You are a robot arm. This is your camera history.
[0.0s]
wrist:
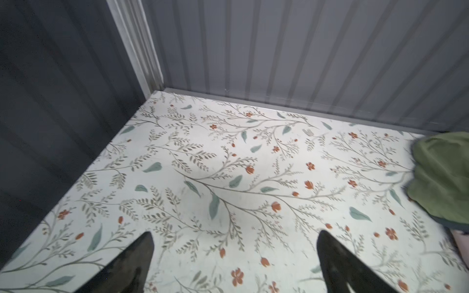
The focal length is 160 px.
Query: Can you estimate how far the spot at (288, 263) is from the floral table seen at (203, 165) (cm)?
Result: About 19.1 cm.
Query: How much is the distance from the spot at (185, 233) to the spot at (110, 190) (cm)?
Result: About 14.3 cm.
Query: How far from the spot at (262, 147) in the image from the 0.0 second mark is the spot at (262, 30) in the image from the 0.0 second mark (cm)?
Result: About 22.7 cm.
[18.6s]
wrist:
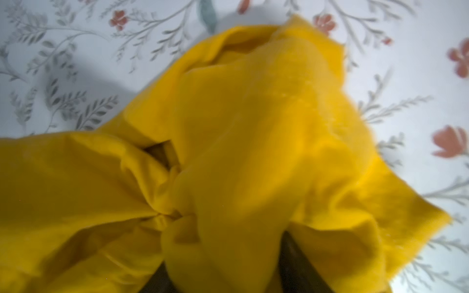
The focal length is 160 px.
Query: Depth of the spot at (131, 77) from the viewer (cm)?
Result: About 12.4 cm.
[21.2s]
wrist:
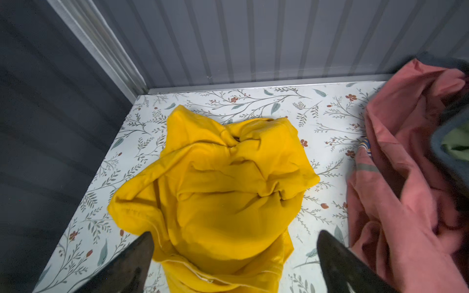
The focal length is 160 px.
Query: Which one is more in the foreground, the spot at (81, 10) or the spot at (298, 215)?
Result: The spot at (298, 215).
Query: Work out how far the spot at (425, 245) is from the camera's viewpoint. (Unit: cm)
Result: About 15.0 cm.
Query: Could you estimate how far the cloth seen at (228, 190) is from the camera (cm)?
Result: About 21.0 cm.
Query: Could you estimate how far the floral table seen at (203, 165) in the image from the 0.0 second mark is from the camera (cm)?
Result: About 30.4 cm.
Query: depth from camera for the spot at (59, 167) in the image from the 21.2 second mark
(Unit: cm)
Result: About 29.7 cm.
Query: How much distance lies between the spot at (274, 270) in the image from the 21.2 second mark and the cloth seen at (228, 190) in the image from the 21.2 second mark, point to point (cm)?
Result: About 9.3 cm.
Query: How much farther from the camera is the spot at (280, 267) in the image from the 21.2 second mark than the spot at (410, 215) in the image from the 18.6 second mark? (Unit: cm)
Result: 9.4 cm.
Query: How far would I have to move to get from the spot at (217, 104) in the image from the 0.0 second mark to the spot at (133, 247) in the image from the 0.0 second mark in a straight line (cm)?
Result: About 36.6 cm.
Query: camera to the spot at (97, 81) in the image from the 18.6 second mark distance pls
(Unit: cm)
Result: About 13.1 cm.
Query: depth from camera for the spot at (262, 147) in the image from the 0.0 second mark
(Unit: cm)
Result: About 33.7 cm.
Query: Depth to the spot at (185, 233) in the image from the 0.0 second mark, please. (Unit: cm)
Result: About 23.3 cm.
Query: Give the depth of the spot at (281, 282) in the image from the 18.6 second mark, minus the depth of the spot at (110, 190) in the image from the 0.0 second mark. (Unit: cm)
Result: -19.5 cm.
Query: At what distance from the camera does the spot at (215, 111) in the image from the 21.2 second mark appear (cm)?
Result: About 36.2 cm.
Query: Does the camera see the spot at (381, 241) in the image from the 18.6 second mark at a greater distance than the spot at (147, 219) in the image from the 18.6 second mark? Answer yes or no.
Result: No.
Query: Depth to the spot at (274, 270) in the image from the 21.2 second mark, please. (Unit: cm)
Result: About 17.3 cm.
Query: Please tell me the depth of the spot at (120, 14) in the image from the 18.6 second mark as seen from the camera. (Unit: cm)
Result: About 12.3 cm.
